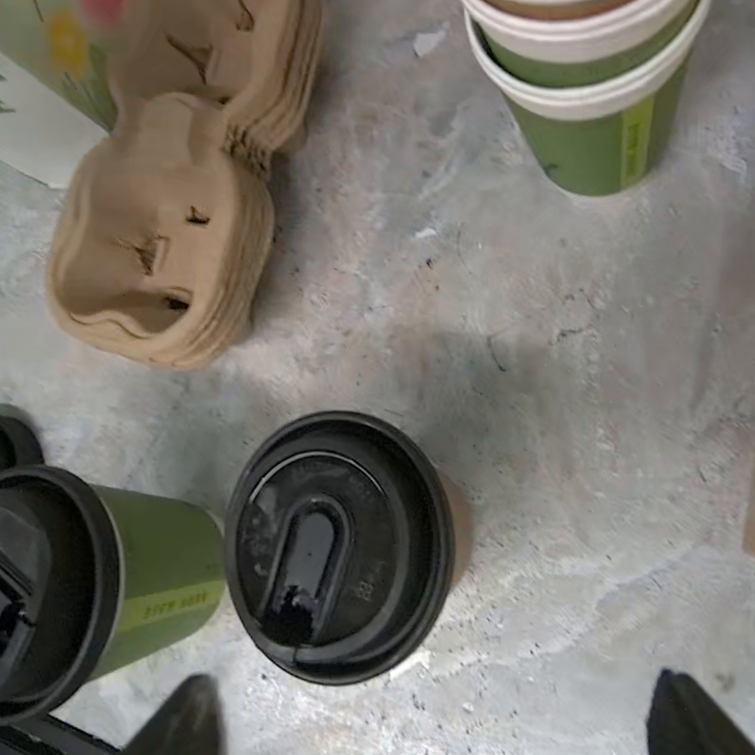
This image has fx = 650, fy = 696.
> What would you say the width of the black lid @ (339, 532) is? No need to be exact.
82mm
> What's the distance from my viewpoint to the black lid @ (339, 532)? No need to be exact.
221mm
